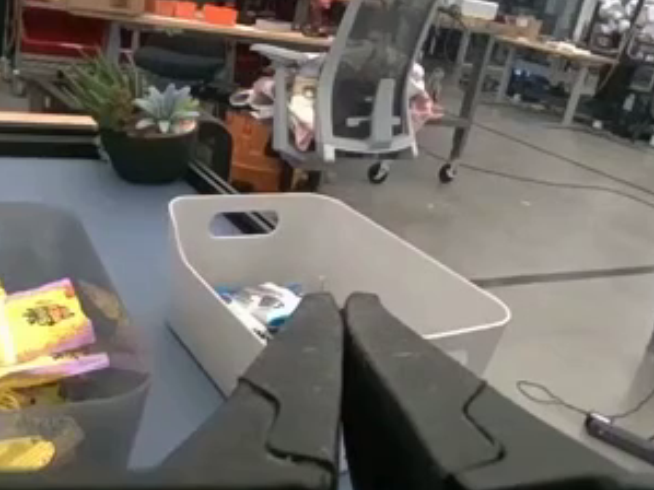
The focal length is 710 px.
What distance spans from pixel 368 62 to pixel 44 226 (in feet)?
6.64

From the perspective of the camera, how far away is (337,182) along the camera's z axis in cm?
337.5

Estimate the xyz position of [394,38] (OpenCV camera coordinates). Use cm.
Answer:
(22.1, -68.9, 236.3)

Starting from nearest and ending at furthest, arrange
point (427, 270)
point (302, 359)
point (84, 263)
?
1. point (302, 359)
2. point (84, 263)
3. point (427, 270)

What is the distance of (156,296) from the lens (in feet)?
1.65

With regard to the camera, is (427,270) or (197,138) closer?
(427,270)

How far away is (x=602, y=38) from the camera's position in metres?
4.93

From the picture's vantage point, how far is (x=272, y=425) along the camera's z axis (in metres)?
0.07

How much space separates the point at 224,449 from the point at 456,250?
2.88 meters

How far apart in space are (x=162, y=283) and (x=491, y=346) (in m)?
0.25

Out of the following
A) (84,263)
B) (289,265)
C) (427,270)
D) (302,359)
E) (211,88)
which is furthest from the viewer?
(211,88)

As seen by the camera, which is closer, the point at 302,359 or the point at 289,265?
the point at 302,359

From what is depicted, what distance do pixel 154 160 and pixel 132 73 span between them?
9.5cm

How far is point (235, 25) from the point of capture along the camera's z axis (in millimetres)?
2853

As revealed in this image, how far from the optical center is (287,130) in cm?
238.8

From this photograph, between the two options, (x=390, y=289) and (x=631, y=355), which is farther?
(x=631, y=355)

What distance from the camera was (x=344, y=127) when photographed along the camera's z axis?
233.9cm

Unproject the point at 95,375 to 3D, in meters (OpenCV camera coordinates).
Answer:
(-0.105, 0.058, 0.318)

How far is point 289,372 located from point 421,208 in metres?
3.23

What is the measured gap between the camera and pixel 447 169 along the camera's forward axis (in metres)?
3.71

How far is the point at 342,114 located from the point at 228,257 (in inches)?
73.99

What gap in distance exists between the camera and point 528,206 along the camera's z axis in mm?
3653

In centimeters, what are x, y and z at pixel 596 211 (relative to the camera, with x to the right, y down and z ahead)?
(138.6, -18.3, 381.8)
